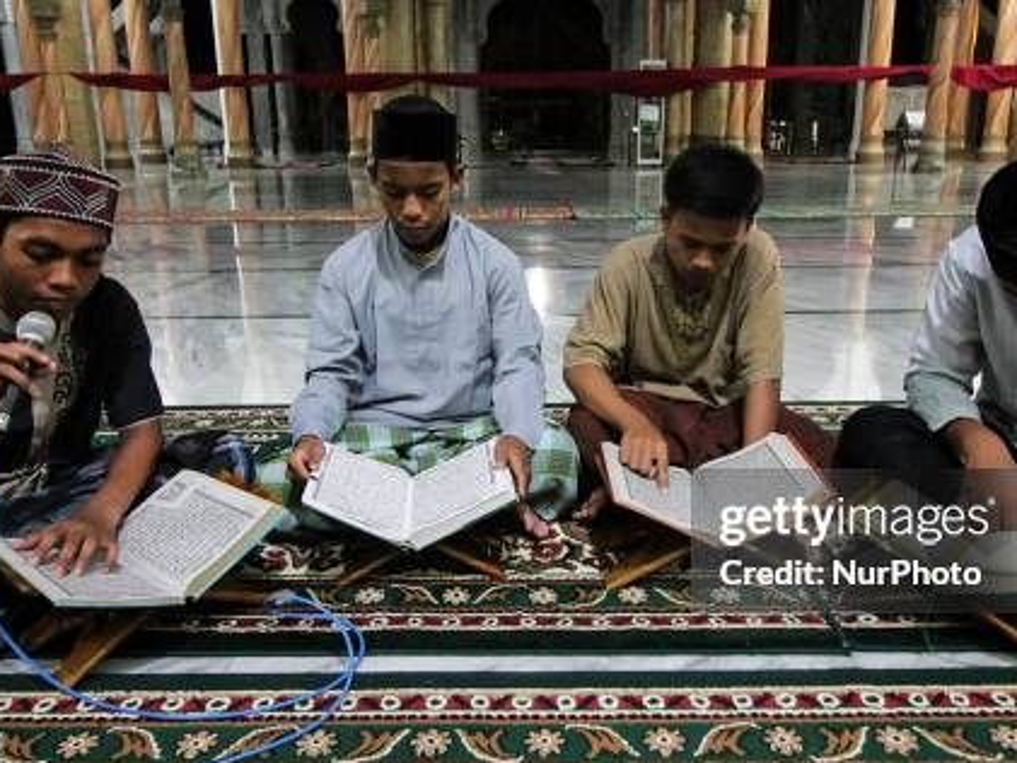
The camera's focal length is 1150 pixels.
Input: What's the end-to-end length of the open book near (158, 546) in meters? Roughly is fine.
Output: 0.4
